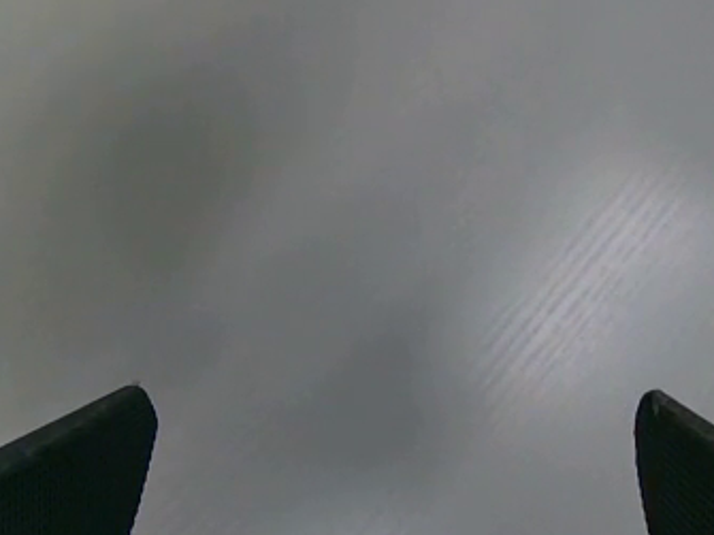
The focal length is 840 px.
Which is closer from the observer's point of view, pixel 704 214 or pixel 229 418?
pixel 229 418

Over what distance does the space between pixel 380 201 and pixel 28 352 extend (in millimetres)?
111

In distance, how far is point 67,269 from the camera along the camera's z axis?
23.7 centimetres

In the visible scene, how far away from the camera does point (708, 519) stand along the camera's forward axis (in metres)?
0.109

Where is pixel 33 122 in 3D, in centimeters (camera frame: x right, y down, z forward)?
(-8.7, -3.9, 23.5)

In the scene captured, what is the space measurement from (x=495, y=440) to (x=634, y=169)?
110 mm

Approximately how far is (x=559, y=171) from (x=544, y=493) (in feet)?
0.367

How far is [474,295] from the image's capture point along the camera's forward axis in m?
0.277

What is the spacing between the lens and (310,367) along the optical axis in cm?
25.8

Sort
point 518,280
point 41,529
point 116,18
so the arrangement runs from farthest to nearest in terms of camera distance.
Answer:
point 518,280, point 116,18, point 41,529

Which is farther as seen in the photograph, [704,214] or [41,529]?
[704,214]

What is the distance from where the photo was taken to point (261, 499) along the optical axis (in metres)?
0.253

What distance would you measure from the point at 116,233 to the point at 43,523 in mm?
138

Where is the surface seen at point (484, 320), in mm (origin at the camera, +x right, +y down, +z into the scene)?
(43, 18, 278)

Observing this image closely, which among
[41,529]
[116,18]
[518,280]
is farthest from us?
[518,280]

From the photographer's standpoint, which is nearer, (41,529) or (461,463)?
(41,529)

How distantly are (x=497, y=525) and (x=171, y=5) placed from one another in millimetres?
193

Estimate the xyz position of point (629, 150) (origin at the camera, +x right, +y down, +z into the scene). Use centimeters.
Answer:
(9.8, -4.2, 29.7)

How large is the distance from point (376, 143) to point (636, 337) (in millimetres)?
119

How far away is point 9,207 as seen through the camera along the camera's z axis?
23.3 centimetres

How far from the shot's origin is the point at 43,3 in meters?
0.237

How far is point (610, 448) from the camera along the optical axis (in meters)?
0.293

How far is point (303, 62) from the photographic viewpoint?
0.259m
